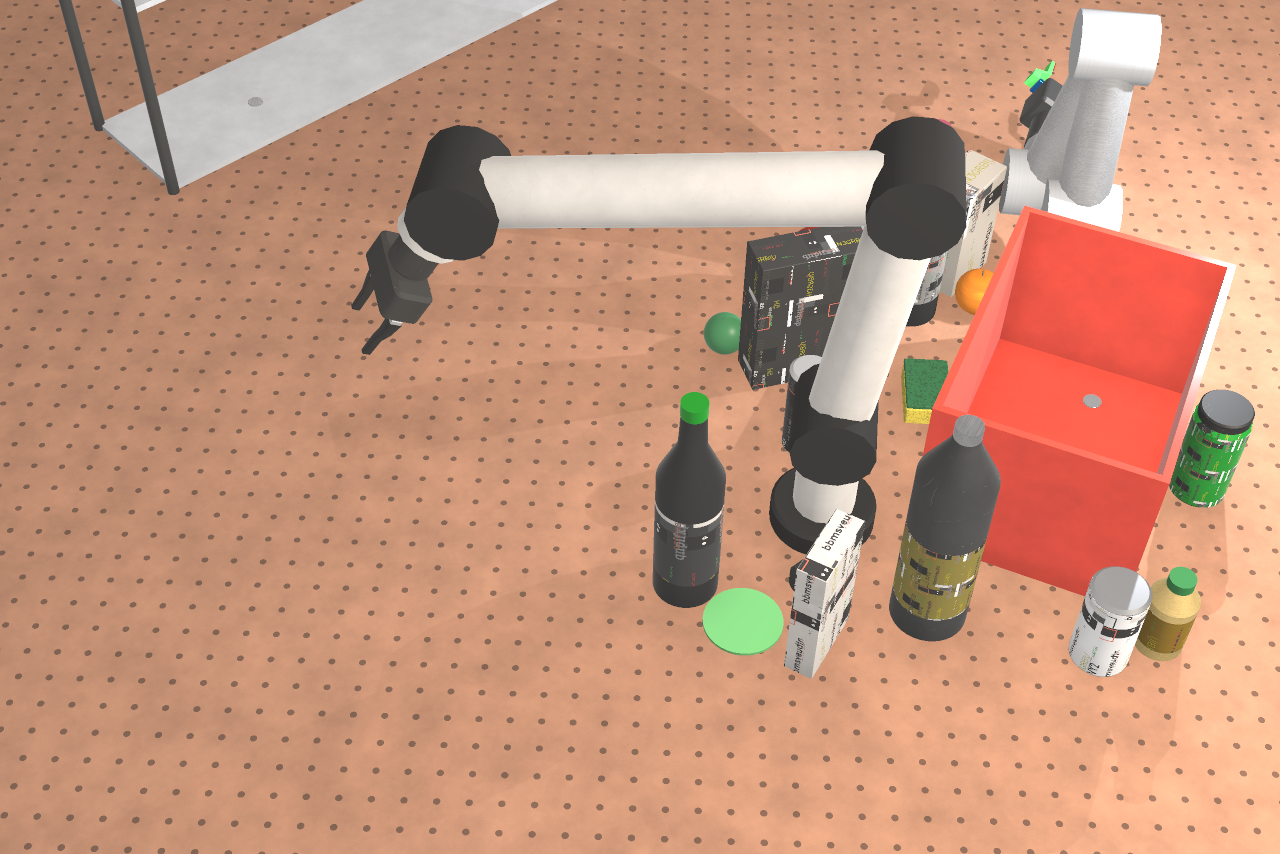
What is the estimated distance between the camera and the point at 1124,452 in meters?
2.088

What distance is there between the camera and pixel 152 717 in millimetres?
1810

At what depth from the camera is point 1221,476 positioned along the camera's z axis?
1983 millimetres

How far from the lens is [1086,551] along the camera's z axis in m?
1.887

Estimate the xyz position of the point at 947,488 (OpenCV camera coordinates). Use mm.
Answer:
(315, 63, 1719)

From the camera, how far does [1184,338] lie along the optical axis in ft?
6.878

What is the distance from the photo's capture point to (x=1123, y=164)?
97.73 inches

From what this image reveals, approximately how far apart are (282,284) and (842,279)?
0.768 metres

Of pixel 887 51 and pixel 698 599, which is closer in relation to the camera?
pixel 698 599

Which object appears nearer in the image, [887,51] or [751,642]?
[751,642]

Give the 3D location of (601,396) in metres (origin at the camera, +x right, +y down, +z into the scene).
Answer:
(-0.049, -0.039, 2.145)

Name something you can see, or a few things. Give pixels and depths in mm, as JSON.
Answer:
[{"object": "can", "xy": [1110, 621], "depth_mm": 1787}, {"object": "sponge", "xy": [921, 387], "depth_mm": 2117}]

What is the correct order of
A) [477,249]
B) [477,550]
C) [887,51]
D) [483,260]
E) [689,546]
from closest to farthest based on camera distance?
[477,249], [689,546], [477,550], [483,260], [887,51]

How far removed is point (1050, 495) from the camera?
1850mm

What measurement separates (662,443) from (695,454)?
1.094 ft

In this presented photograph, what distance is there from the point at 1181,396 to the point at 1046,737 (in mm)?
557

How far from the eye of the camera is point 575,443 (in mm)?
2090

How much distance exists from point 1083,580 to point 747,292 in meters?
0.534
